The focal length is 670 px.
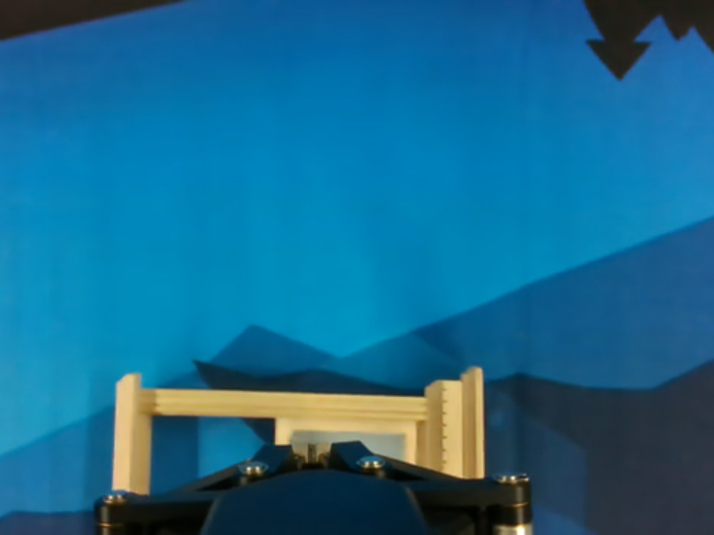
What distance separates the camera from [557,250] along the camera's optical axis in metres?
0.296

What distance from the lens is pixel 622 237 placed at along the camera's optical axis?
0.980 feet

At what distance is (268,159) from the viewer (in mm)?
289

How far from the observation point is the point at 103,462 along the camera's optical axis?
0.911ft

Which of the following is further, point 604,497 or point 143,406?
point 604,497

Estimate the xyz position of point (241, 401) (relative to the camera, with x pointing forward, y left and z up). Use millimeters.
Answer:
(270, 47, -55)

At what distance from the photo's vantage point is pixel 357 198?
0.955 ft

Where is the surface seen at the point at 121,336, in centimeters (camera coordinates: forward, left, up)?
(28.1, 10.0, -2.9)

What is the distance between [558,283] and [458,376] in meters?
0.059

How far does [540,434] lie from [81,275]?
0.682 ft

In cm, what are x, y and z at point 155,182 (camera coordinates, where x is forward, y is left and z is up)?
(28.5, 8.7, 3.7)

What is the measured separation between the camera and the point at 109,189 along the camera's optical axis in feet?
0.930

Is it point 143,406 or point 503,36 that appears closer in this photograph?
point 143,406

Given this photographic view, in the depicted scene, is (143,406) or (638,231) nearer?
(143,406)

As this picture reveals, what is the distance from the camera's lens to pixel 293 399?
0.271 m

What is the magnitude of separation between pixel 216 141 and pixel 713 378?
237 mm

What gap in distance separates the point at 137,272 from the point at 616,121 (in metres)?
0.217

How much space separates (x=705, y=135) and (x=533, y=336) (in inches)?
4.57

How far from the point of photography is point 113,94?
286 mm

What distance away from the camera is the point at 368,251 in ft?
0.952

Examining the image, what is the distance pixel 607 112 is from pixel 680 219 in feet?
0.184
